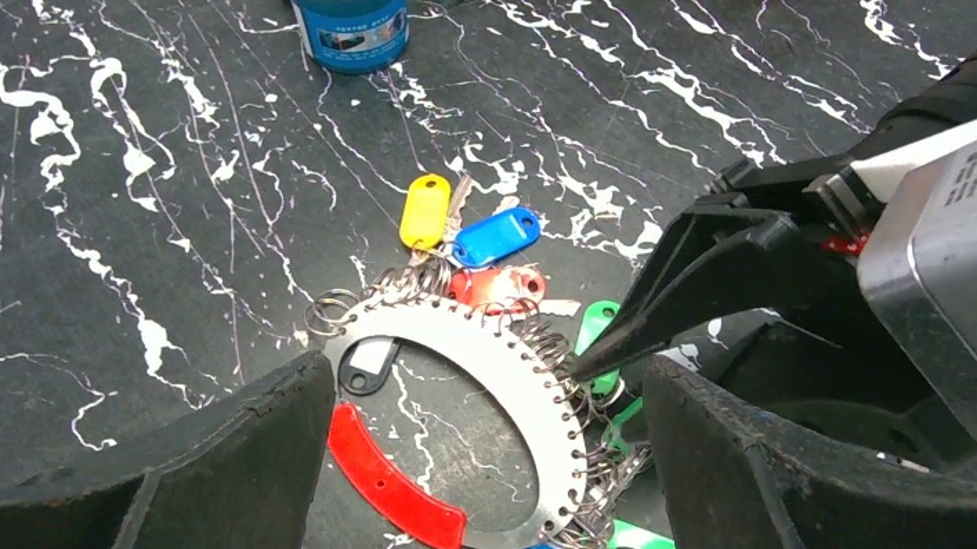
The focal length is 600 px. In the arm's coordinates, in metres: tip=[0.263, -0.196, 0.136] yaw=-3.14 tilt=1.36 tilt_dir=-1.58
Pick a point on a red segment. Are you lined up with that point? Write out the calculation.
Red segment: at (419, 515)
Spot straight below the gripper: (474, 466)
Gap right in the picture ≈ -0.022 m
Gap up in the picture ≈ -0.021 m
Picture right, in the arm's axes = (cos(yaw), sin(yaw)) = (cos(-3.14), sin(-3.14)) = (-1.000, -0.002)
Picture up, in the arm's axes = (-sin(yaw), cos(yaw)) = (0.002, -1.000)
Move = gap right × picture right + gap up × picture up = -0.022 × (-1.000, -0.002) + (-0.021) × (0.002, -1.000) = (0.022, 0.021) m
Goal = tip + move = (0.263, -0.196) + (0.022, 0.021) = (0.285, -0.175) m
Length of the move = √(0.022² + 0.021²) = 0.030 m
Lined up (within 0.02 m)? 0.030 ≥ 0.02, so no
